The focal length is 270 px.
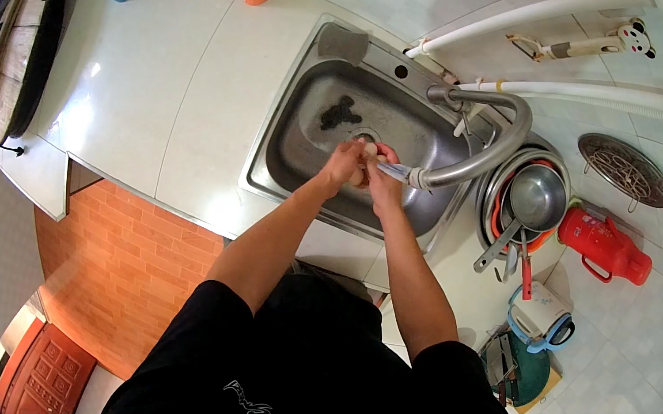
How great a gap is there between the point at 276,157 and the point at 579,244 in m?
1.054

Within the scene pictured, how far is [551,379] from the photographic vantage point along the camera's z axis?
0.600 metres

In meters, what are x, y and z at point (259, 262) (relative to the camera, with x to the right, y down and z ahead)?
(-0.096, 0.073, 0.348)

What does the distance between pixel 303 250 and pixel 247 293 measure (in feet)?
1.188

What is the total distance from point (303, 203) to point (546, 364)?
1.043 m

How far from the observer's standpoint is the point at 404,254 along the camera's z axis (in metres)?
0.443

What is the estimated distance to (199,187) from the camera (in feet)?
1.939

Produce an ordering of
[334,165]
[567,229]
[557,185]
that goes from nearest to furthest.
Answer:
[334,165] → [557,185] → [567,229]

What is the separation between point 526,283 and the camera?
1.764 ft

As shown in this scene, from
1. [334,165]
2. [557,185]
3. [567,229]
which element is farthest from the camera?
[567,229]

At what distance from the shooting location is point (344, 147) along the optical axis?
1.623ft

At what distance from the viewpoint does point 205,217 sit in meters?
0.612

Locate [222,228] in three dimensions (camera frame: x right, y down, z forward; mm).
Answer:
(-268, 50, 626)

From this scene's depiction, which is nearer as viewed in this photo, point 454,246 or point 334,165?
point 334,165

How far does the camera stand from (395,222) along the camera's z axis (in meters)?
0.466

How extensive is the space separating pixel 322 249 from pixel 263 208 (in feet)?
0.624

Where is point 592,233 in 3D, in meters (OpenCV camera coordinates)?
(0.861, 0.087, 0.587)

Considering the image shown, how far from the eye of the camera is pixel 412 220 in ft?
2.513

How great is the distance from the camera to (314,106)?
737 millimetres

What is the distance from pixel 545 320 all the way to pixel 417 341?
682 mm

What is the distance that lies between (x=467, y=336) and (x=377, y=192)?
0.809m

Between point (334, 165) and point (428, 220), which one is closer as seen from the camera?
point (334, 165)
